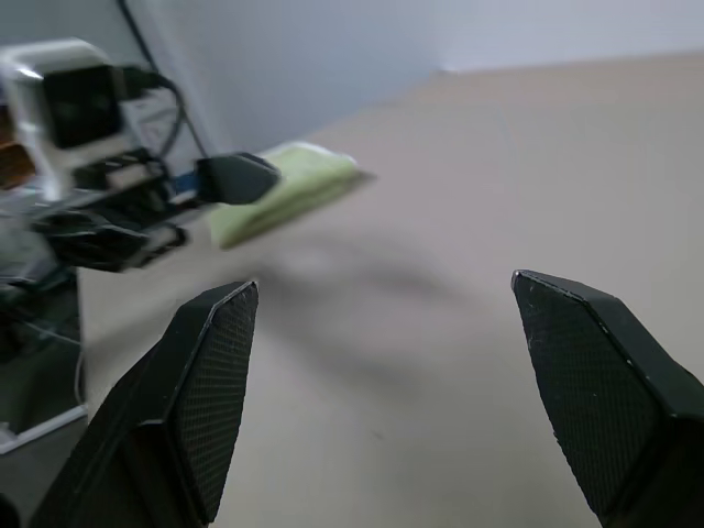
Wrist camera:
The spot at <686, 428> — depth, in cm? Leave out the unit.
5.6
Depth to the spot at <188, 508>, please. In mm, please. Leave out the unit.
64
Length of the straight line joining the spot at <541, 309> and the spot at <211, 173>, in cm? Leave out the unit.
20.7
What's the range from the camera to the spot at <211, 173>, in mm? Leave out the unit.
248
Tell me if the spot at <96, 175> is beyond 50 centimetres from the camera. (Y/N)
N.
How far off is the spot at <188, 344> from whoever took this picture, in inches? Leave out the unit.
2.7
